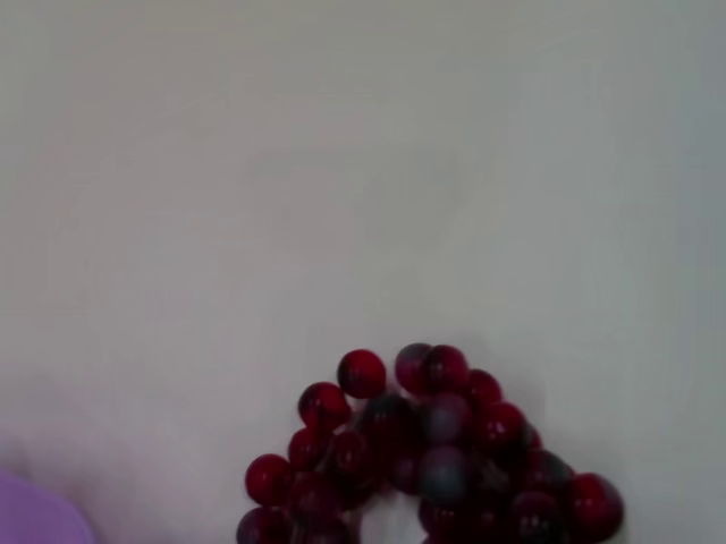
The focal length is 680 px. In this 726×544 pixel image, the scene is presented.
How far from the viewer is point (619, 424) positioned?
266 mm

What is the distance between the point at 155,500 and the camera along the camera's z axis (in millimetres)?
296

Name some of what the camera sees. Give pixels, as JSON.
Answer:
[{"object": "plate", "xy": [35, 524]}]

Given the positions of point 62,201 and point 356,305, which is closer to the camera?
point 356,305

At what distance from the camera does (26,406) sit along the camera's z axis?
0.34m

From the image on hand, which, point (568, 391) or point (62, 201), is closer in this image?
point (568, 391)

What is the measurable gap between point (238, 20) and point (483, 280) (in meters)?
0.24

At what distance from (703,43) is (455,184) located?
0.469ft

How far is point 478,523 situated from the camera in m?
0.23

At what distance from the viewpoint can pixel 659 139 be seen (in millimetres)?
325

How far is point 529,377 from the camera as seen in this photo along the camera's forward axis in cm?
28.3

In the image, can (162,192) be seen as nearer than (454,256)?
No

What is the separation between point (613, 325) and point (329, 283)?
129 millimetres

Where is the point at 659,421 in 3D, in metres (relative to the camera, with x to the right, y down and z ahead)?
(0.110, 0.056, 0.263)

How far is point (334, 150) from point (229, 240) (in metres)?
0.07

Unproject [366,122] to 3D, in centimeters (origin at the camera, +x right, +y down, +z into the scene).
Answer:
(-0.2, -8.2, 37.2)

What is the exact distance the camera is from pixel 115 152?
1.336 feet

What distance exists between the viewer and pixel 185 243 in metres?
0.36
